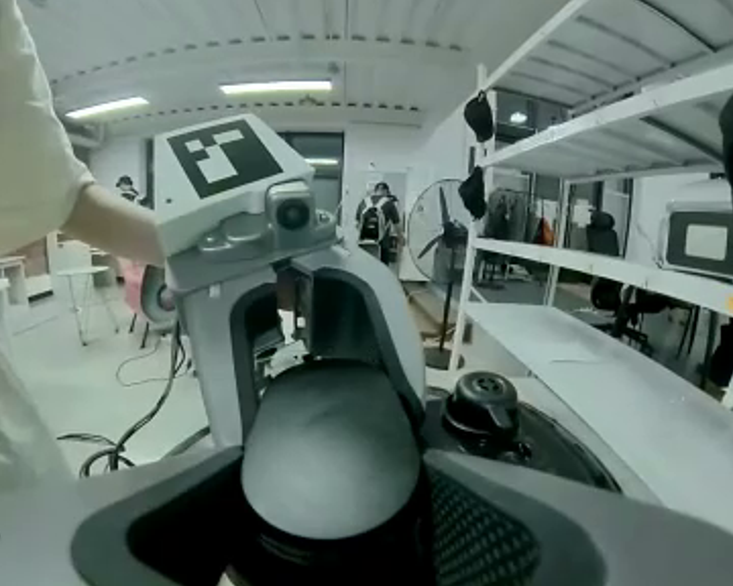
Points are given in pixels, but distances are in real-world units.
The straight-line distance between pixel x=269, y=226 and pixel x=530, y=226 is 5.8 m.
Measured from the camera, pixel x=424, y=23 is 2.2 m away.
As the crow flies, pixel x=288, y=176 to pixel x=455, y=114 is 4.8 m.
